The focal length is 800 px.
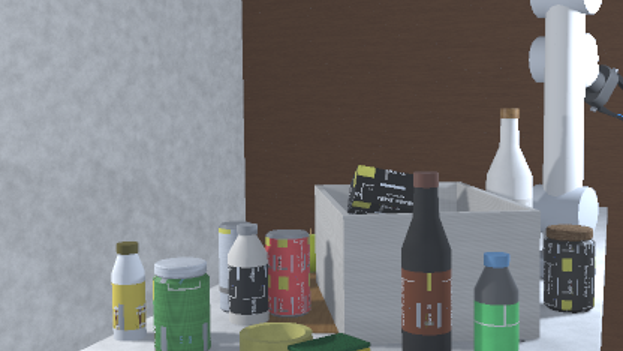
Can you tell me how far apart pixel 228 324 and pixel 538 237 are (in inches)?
17.65

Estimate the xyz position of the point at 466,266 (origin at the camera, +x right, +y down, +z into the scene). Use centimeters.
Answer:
(20.3, 11.9, 106.0)

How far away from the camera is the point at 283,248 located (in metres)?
1.177

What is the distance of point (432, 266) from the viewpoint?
95.7 centimetres

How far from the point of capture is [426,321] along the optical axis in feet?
3.159

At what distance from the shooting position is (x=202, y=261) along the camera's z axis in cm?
102.6

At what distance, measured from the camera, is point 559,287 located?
120.6cm

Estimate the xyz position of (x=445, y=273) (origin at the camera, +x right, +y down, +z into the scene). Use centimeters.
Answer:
(15.9, 11.7, 96.5)

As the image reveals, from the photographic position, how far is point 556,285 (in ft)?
3.965

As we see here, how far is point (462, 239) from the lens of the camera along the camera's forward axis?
105.6 centimetres

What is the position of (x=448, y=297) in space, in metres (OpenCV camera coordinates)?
(0.164, 0.147, 0.972)

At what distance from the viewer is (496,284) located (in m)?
0.941

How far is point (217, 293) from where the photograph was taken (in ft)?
4.428

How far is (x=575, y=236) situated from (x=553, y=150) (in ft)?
0.883
